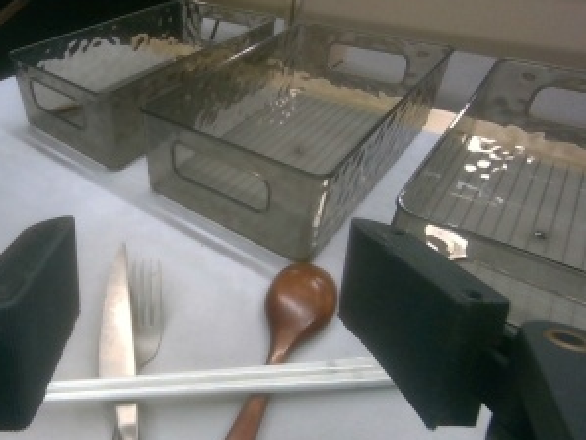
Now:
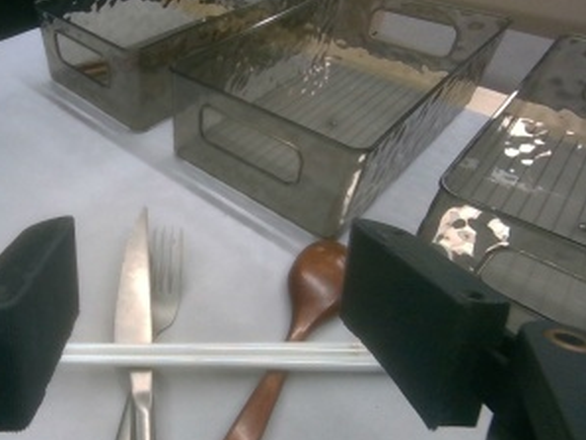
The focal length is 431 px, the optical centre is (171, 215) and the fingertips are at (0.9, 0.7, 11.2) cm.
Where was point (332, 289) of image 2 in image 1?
[308, 309]
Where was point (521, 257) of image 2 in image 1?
[480, 268]
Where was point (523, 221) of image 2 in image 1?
[478, 234]
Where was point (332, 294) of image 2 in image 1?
[309, 315]
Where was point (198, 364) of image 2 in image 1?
[182, 392]
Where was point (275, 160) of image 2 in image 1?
[246, 190]
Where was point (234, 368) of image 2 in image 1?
[218, 394]
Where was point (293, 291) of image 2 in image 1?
[270, 314]
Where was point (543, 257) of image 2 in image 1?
[500, 267]
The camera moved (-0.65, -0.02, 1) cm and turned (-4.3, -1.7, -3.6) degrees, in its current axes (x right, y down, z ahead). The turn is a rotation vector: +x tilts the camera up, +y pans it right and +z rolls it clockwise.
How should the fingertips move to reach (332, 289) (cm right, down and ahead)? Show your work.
Same point in image 1: (308, 309)
Lens distortion: small
Without the rotation = (308, 309) rotated by (4.3, 1.7, 3.6) degrees = (315, 285)
Parallax in x = 315 - 332 = -17 px
Pixels from centre = 315 - 171 = 144 px
Depth = (focal length · move right - pixels from centre · move ahead) / parallax = (431 · (-0.65) - 144 · 1) / (-17) = (-280.15 - 144) / (-17) = -424.15 / (-17) = 24.9 cm
Right of the camera = (x - centre x) · depth / focal length = (332 - 171) · 24.9 / 431 = 9.3 cm
Down from the camera = (y - centre y) · depth / focal length = (289 - 215) · 24.9 / 431 = 4.3 cm
Offset = (right, down, depth) - fingertips = (9.3, 4.3, 24.9) - (0.9, 0.7, 11.2) = (8.4, 3.6, 13.7) cm
Would the fingertips close on that exact spot? no
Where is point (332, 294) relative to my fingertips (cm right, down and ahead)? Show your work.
Same point in image 1: (309, 315)
Lens distortion: small
Without the rotation = (309, 315) rotated by (4.3, 1.7, 3.6) degrees = (315, 291)
Parallax in x = 315 - 332 = -17 px
Pixels from centre = 315 - 171 = 144 px
Depth = (focal length · move right - pixels from centre · move ahead) / parallax = (431 · (-0.65) - 144 · 1) / (-17) = (-280.15 - 144) / (-17) = -424.15 / (-17) = 24.9 cm
Right of the camera = (x - centre x) · depth / focal length = (332 - 171) · 24.9 / 431 = 9.3 cm
Down from the camera = (y - centre y) · depth / focal length = (294 - 215) · 24.9 / 431 = 4.6 cm
Offset = (right, down, depth) - fingertips = (9.3, 4.6, 24.9) - (0.9, 0.7, 11.2) = (8.4, 3.9, 13.7) cm
Would the fingertips close on that exact spot? no
